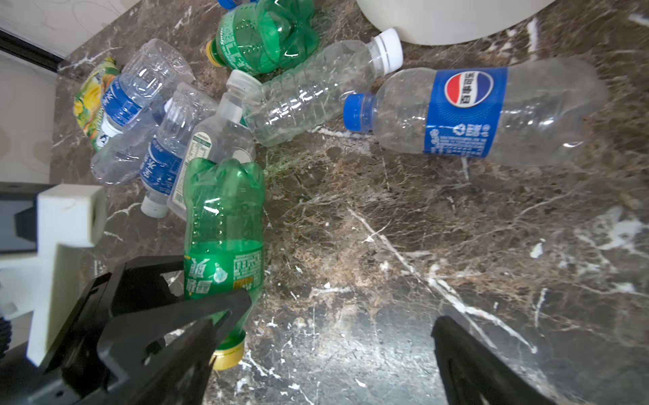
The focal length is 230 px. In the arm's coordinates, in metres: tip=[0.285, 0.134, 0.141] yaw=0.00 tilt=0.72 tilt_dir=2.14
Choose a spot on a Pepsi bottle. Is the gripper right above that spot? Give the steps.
Pepsi bottle: at (466, 111)
Where the gripper would land: (381, 274)
Gap right in the picture ≈ 0.068 m
Gap up in the picture ≈ 0.109 m
Picture right, in the arm's axes = (cos(yaw), sin(yaw)) = (cos(0.00), sin(0.00)) = (1.000, 0.000)
Picture up, in the arm's axes = (-sin(yaw), cos(yaw)) = (0.000, 1.000)
Move = gap right × picture right + gap up × picture up = 0.068 × (1.000, 0.000) + 0.109 × (0.000, 1.000) = (0.068, 0.109) m
Target = tip + move = (0.285, 0.134) + (0.068, 0.109) = (0.353, 0.243) m
Length of the move = √(0.068² + 0.109²) = 0.128 m
Lined up (within 0.02 m)? 0.128 ≥ 0.02, so no
